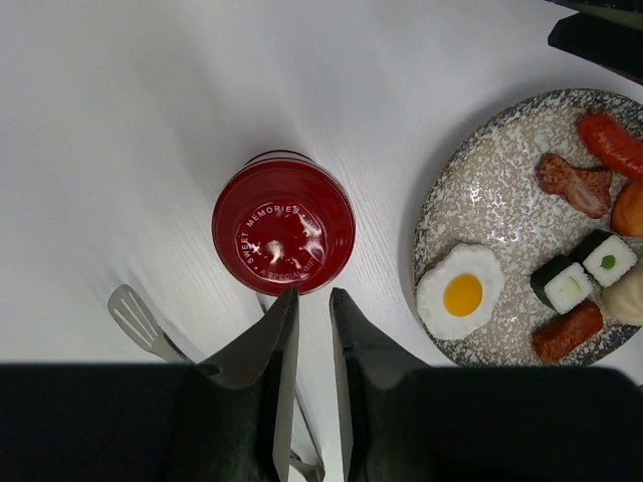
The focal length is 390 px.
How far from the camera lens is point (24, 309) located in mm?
325

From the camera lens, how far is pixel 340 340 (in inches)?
3.75

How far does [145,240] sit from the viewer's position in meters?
0.323

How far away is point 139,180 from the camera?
1.015 feet

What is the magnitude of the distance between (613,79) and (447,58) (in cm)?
15.2

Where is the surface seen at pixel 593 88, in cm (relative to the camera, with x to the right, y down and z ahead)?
(23.3, -13.5, 33.5)

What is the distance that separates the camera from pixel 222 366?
0.075 meters

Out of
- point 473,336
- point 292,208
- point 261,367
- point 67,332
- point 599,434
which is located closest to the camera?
point 599,434

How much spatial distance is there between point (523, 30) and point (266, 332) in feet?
1.127

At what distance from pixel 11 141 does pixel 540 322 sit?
0.483 metres

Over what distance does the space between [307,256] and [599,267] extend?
11.38 inches

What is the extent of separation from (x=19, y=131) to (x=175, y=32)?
0.453 ft

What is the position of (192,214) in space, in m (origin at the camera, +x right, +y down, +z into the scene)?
(-0.107, -0.025, 0.321)

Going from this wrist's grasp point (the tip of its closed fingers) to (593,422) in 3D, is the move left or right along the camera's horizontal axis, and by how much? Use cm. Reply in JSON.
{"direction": "right", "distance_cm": 2.4}

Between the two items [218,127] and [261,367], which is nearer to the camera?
[261,367]

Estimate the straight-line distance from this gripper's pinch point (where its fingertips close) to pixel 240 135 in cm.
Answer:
20.3

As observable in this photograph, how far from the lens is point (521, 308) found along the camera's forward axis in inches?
14.87

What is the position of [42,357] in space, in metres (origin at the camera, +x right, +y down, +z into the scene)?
(-0.245, 0.099, 0.338)

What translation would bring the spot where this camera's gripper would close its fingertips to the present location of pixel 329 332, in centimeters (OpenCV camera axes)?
(0.7, 6.3, 21.6)

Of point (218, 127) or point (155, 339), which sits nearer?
point (218, 127)

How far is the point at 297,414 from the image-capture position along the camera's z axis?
1.265ft

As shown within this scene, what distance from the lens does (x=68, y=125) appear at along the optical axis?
0.960ft

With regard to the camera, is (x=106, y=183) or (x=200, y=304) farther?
(x=200, y=304)

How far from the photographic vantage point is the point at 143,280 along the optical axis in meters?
0.331

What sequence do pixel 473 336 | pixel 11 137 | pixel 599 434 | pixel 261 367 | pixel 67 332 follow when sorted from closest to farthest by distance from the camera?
pixel 599 434
pixel 261 367
pixel 11 137
pixel 67 332
pixel 473 336

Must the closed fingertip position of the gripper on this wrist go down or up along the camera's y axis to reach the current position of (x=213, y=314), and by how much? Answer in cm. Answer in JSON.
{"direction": "down", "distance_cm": 4.3}

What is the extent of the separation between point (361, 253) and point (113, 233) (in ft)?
0.683
